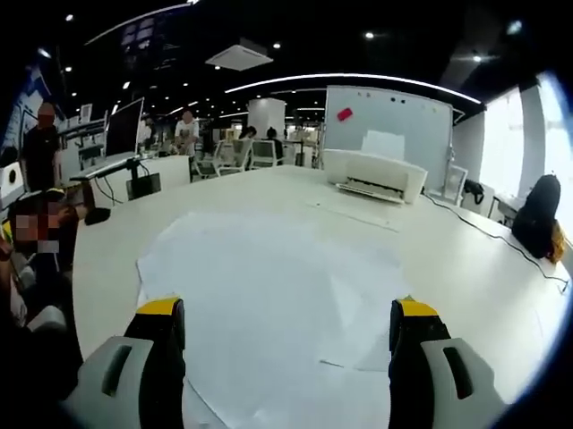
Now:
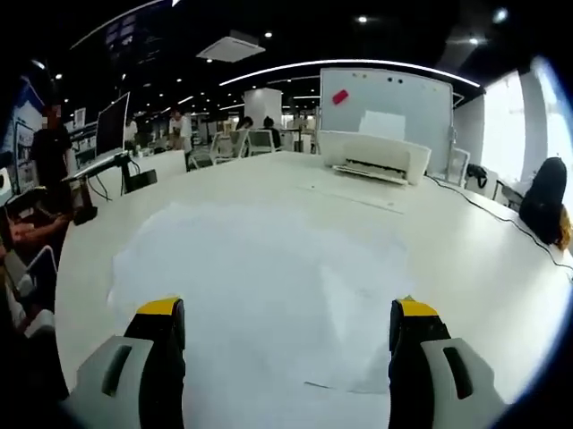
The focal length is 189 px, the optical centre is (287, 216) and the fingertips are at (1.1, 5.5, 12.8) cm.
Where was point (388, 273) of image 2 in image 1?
[385, 282]
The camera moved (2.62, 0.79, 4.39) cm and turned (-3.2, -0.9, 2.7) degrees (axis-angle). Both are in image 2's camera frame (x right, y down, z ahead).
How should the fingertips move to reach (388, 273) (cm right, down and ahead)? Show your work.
Match in image 1: (385, 282)
Lens distortion: too large to triangulate
Depth: about 19.0 cm
Right of the camera: about 11.7 cm
Down from the camera: about 6.7 cm
Offset = (right, down, depth) - fingertips = (11.7, 6.7, 19.0) - (1.1, 5.5, 12.8) = (10.6, 1.2, 6.2) cm
Between the fingers? no
